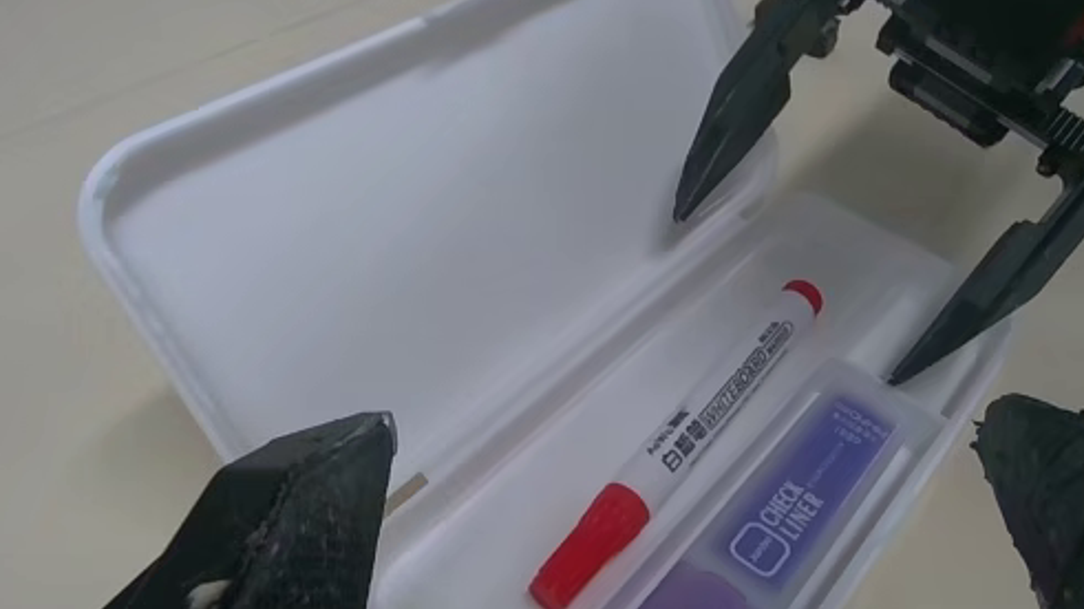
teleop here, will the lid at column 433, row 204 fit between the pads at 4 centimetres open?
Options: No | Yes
No
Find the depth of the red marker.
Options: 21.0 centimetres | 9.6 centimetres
21.0 centimetres
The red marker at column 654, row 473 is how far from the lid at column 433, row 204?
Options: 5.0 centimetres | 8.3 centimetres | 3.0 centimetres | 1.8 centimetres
8.3 centimetres
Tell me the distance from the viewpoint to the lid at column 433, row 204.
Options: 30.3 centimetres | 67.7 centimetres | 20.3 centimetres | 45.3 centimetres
20.3 centimetres
